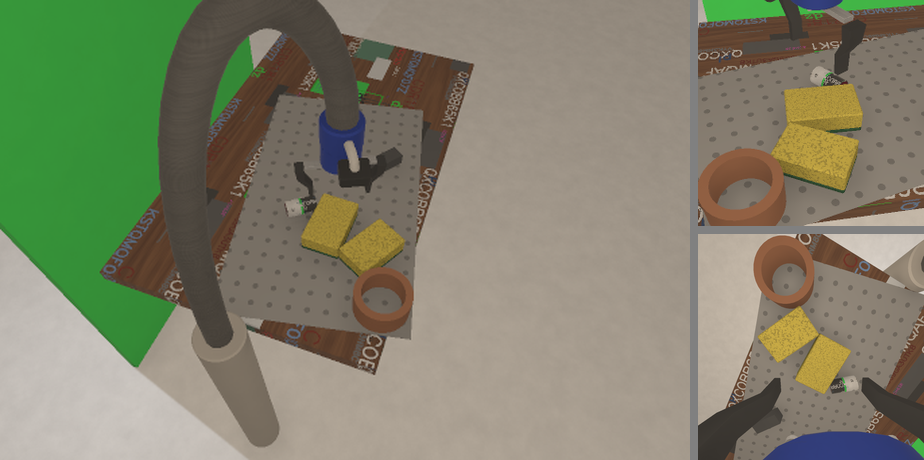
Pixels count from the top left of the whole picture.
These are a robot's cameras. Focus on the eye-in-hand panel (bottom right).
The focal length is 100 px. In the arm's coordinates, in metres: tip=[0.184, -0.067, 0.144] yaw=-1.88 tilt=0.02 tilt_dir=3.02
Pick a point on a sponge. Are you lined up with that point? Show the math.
Sponge: pixel (822, 364)
Where the gripper would land: (816, 357)
Error right in the image ≈ 0.012 m
Error up in the image ≈ -0.013 m
Image right, in the arm's axes = (cos(yaw), sin(yaw)) = (cos(-1.88), sin(-1.88)) = (-0.304, -0.953)
Image up, in the arm's axes = (-sin(yaw), cos(yaw)) = (0.953, -0.304)
Move = error right × image right + error up × image up = 0.012 × (-0.304, -0.953) + (-0.013) × (0.953, -0.304) = (-0.016, -0.007) m
Goal = tip + move = (0.184, -0.067) + (-0.016, -0.007) = (0.168, -0.074) m
Distance to move = √((-0.016)² + (-0.007)²) = 0.017 m
Lined up (within 0.02 m)? 0.017 < 0.02, so yes
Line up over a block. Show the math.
Block: pixel (768, 421)
Where the gripper would land: (816, 357)
Error right in the image ≈ -0.120 m
Error up in the image ≈ -0.166 m
Image right, in the arm's axes = (cos(yaw), sin(yaw)) = (cos(-1.88), sin(-1.88)) = (-0.304, -0.953)
Image up, in the arm's axes = (-sin(yaw), cos(yaw)) = (0.953, -0.304)
Move = error right × image right + error up × image up = -0.120 × (-0.304, -0.953) + (-0.166) × (0.953, -0.304) = (-0.122, 0.165) m
Goal = tip + move = (0.184, -0.067) + (-0.122, 0.165) = (0.062, 0.098) m
Distance to move = √((-0.122)² + 0.165²) = 0.205 m
Lined up before moving (within 0.02 m)? 0.205 ≥ 0.02, so no
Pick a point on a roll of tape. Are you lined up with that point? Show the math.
Roll of tape: pixel (778, 257)
Where the gripper would land: (816, 357)
Error right in the image ≈ -0.070 m
Error up in the image ≈ 0.191 m
Image right, in the arm's axes = (cos(yaw), sin(yaw)) = (cos(-1.88), sin(-1.88)) = (-0.304, -0.953)
Image up, in the arm's axes = (-sin(yaw), cos(yaw)) = (0.953, -0.304)
Move = error right × image right + error up × image up = -0.070 × (-0.304, -0.953) + 0.191 × (0.953, -0.304) = (0.203, 0.009) m
Goal = tip + move = (0.184, -0.067) + (0.203, 0.009) = (0.387, -0.058) m
Distance to move = √(0.203² + 0.009²) = 0.203 m
Lined up (within 0.02 m)? 0.203 ≥ 0.02, so no
